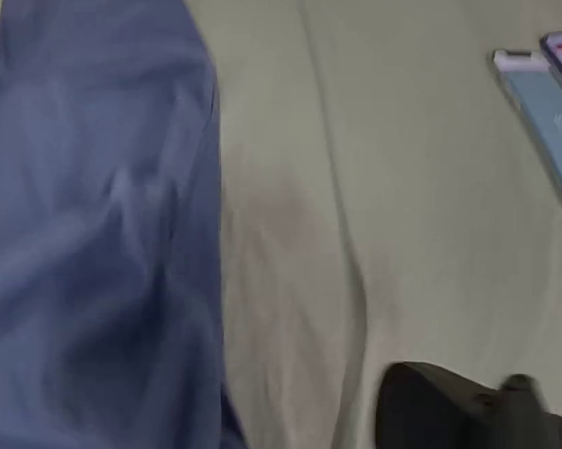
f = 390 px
**Question:** For this image, determine the depth of the spot at pixel (x=365, y=86).
**Answer:** 26.3 cm

**Question:** How far is the spot at pixel (x=103, y=26) away from the spot at pixel (x=365, y=86)?
**Answer:** 22.2 cm

**Question:** Between the spot at pixel (x=313, y=280) and the spot at pixel (x=497, y=314), how far is it?
**Answer:** 10.8 cm

**Question:** Need to know if the spot at pixel (x=497, y=314) is further from the camera than the spot at pixel (x=365, y=416). (Y/N)
**Answer:** Y

**Question:** i need the depth for the spot at pixel (x=313, y=280)
**Answer:** 20.1 cm

